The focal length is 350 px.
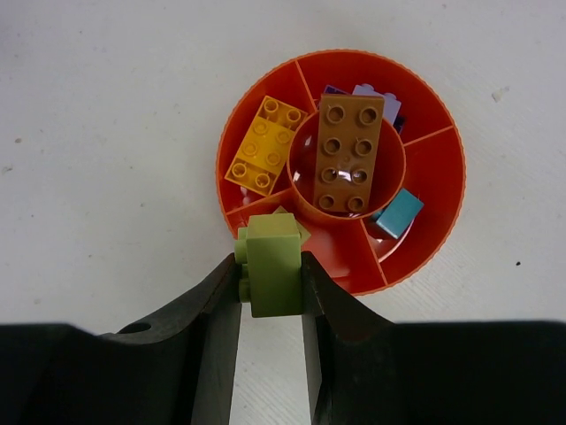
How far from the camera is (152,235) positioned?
0.987 ft

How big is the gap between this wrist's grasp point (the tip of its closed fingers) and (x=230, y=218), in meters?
0.07

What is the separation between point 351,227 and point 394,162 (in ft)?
0.18

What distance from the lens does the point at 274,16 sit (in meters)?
0.31

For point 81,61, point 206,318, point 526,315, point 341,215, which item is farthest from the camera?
point 81,61

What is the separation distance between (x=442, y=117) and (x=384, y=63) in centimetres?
4.8

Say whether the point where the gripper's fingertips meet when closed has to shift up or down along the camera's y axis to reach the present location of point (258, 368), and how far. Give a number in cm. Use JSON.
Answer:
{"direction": "down", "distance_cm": 11.0}

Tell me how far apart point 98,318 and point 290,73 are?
0.25 m

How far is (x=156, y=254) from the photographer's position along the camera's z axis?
300 millimetres

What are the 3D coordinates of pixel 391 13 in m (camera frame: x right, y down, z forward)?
(0.095, -0.180, 0.309)

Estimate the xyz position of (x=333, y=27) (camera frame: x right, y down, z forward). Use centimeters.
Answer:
(4.4, -16.6, 30.9)

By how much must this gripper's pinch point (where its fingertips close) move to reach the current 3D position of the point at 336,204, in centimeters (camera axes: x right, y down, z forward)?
(3.4, -2.5, 4.6)

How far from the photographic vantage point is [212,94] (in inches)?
12.11

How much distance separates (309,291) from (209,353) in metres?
0.04

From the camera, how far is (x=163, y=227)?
0.988 ft

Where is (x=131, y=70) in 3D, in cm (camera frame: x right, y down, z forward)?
(-13.8, -12.9, 31.1)

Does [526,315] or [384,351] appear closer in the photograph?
[384,351]

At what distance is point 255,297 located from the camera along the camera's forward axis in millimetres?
132

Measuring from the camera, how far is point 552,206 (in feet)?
0.97

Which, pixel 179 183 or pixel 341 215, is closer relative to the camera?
pixel 341 215

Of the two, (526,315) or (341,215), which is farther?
(526,315)

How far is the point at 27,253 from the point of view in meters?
0.30

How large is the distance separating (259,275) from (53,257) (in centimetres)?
25.8

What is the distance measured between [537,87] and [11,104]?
46.7cm

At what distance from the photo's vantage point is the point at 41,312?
29.9cm

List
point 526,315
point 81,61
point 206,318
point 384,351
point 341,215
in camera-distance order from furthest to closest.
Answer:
point 81,61 > point 526,315 > point 341,215 > point 206,318 > point 384,351

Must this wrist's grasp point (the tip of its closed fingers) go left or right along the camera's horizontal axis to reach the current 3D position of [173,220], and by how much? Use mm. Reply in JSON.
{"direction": "left", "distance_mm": 91}
